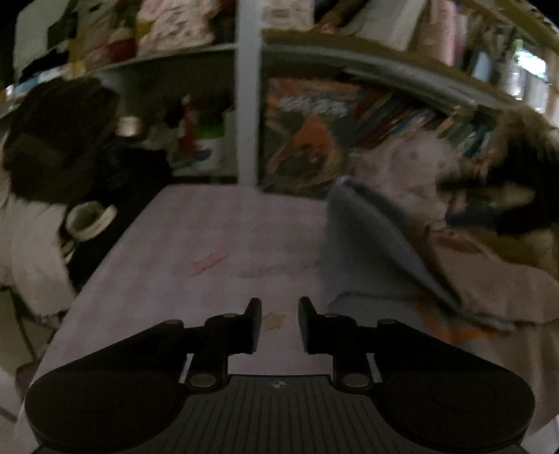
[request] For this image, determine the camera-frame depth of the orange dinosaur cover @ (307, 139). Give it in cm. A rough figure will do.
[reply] 47 centimeters
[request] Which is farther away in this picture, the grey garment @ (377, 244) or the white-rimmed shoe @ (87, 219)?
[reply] the white-rimmed shoe
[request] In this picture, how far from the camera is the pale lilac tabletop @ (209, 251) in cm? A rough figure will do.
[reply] 37 centimeters
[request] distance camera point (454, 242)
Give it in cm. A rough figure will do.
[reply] 43 centimeters
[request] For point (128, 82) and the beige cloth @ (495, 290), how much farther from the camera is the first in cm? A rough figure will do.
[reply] 26 centimeters
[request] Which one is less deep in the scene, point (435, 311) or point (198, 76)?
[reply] point (435, 311)
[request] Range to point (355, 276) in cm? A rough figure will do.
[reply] 33 centimeters
